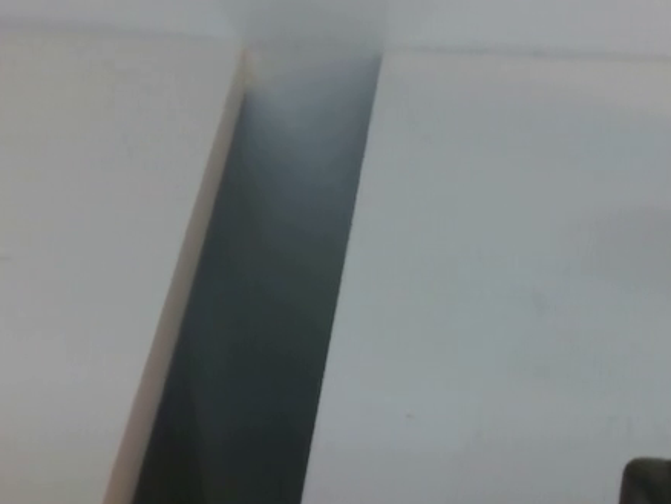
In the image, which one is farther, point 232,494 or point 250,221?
point 232,494

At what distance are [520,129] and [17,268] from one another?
0.284 meters

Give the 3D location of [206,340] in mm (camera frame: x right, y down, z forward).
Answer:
(-111, 76, 788)

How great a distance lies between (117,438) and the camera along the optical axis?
35.2 cm

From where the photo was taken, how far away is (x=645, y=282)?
42.0 centimetres

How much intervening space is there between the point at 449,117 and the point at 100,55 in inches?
9.52

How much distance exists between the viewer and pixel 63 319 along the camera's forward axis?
0.409 m

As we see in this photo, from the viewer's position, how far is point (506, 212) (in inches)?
18.34

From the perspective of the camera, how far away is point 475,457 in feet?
1.105

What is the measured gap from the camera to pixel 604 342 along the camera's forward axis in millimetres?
388

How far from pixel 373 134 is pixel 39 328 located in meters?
0.221

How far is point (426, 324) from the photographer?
1.304 feet

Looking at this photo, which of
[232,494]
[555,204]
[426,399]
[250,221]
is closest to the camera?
[426,399]

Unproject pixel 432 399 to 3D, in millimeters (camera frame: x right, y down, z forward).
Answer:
(38, 58, 361)

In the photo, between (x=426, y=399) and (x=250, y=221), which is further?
(x=250, y=221)

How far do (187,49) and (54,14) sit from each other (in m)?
0.093

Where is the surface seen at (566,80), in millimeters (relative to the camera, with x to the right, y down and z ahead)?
(143, -106, 581)

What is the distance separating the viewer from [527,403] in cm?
35.9

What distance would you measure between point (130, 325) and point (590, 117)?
0.972ft

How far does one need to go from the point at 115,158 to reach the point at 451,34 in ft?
0.767

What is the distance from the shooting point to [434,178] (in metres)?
0.493

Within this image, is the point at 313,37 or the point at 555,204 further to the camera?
the point at 313,37

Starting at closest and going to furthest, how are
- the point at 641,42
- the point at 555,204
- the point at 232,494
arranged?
the point at 555,204 → the point at 641,42 → the point at 232,494
